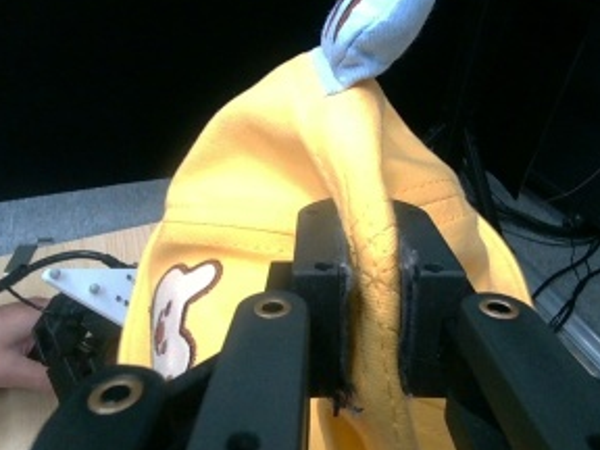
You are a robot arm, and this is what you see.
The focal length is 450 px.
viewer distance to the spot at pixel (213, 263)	14 centimetres
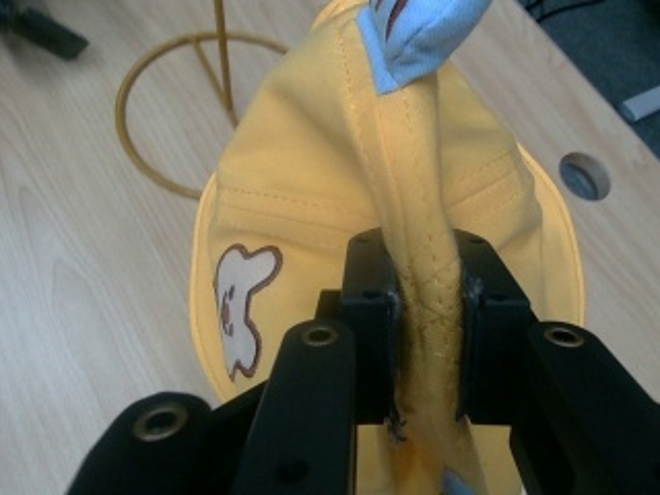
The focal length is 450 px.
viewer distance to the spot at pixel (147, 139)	34 centimetres
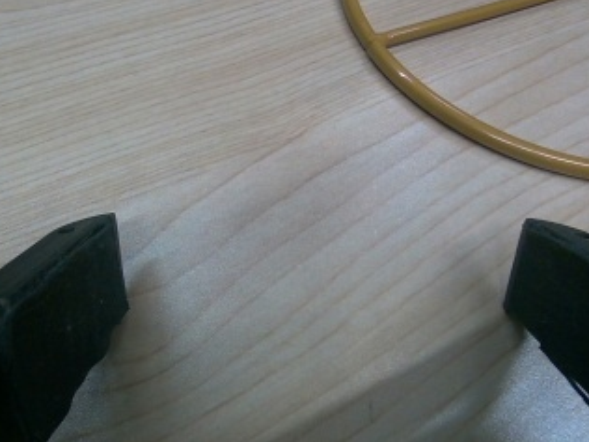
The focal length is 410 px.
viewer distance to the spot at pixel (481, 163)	14 centimetres
